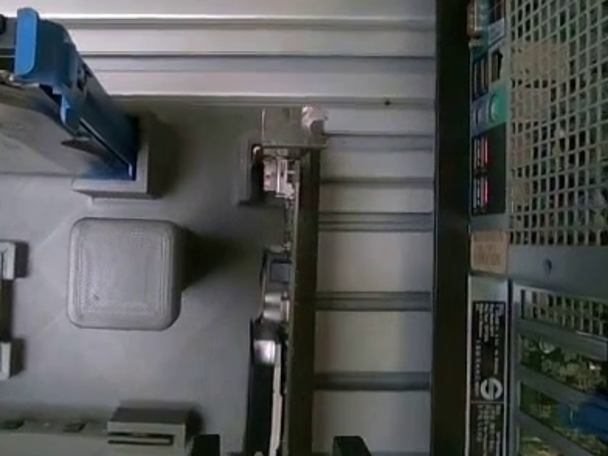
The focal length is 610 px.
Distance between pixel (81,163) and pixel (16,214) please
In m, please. 0.066 m.
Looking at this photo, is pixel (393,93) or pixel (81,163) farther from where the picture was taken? Pixel (393,93).
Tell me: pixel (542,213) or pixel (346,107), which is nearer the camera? Pixel (542,213).
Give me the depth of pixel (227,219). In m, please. 0.299 m.
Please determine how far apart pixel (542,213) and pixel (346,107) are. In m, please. 0.118 m.
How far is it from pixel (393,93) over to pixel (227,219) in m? 0.106 m.
